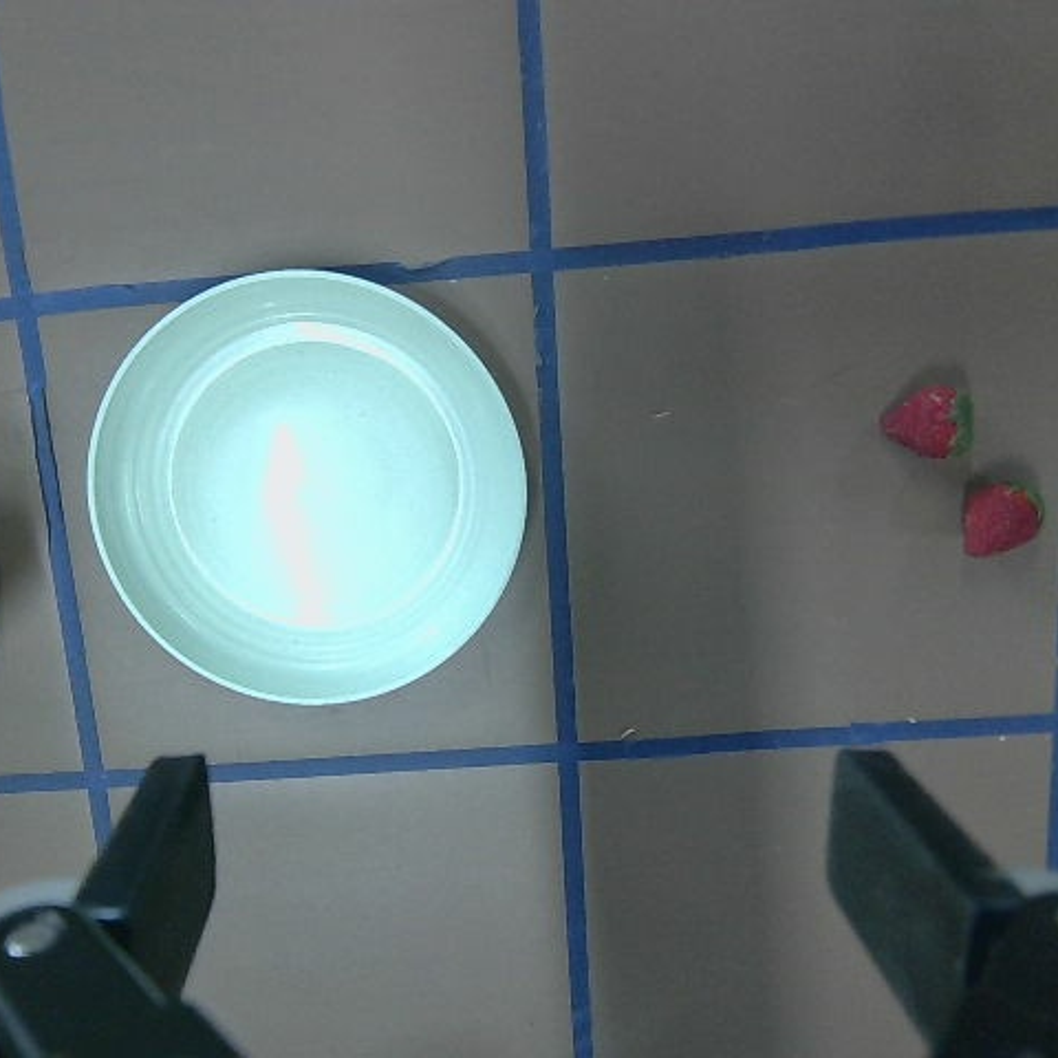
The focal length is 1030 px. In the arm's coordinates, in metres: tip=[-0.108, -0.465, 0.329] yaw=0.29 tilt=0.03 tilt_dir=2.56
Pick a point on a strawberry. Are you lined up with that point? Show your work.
Strawberry: pixel (929, 424)
Spot straight below the gripper: (500, 486)
Error right in the image ≈ 0.184 m
Error up in the image ≈ 0.026 m
Image right, in the arm's axes = (cos(yaw), sin(yaw)) = (cos(0.29), sin(0.29)) = (0.958, 0.286)
Image up, in the arm's axes = (-sin(yaw), cos(yaw)) = (-0.286, 0.958)
Move = error right × image right + error up × image up = 0.184 × (0.958, 0.286) + 0.026 × (-0.286, 0.958) = (0.169, 0.078) m
New position = tip + move = (-0.108, -0.465) + (0.169, 0.078) = (0.061, -0.387) m
Distance to move = √(0.169² + 0.078²) = 0.186 m
Lined up (within 0.02 m)? 0.186 ≥ 0.02, so no
